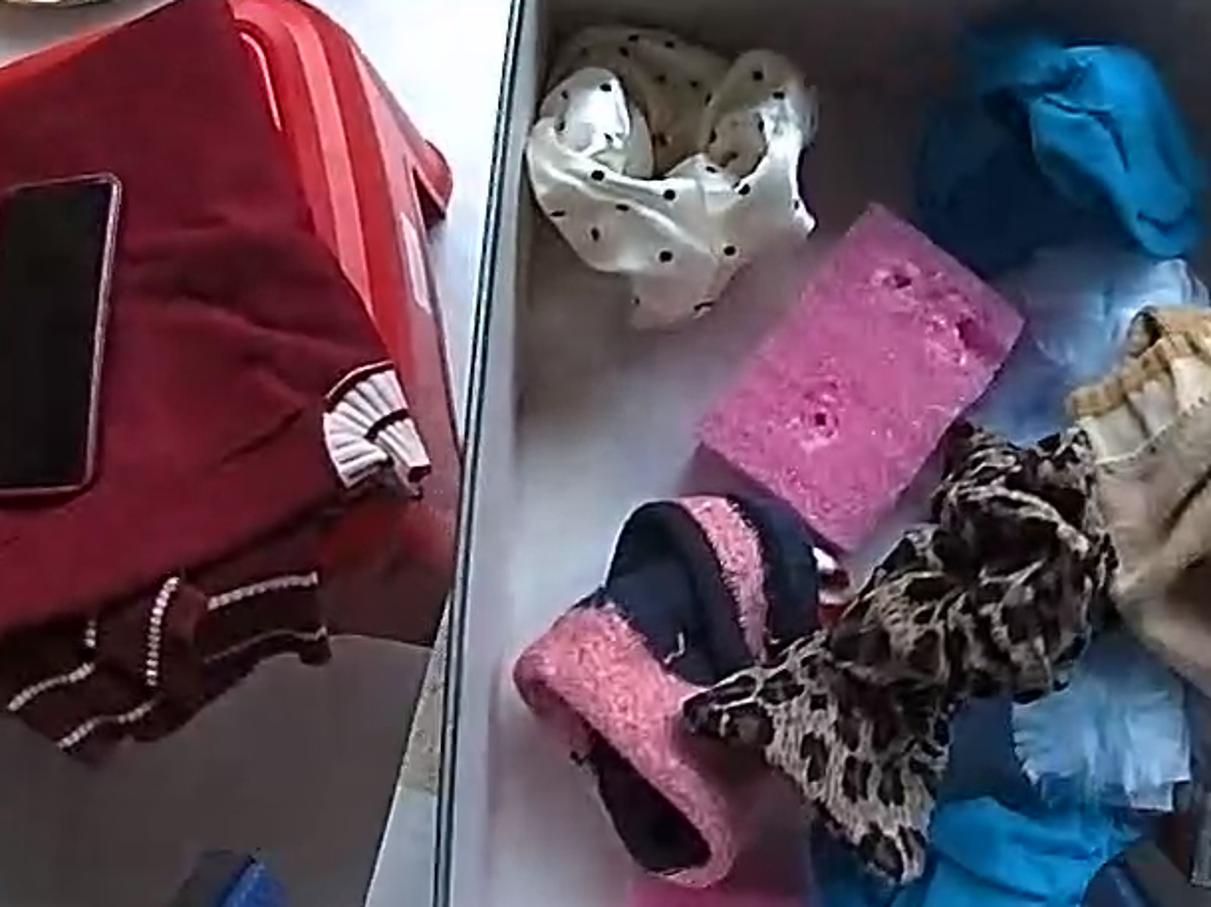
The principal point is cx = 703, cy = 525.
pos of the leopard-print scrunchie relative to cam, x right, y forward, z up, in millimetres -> (45, 215, -13)
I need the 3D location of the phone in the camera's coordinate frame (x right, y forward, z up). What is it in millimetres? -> (-310, 527, 107)
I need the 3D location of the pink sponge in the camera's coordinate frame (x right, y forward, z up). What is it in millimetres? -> (39, 271, 41)
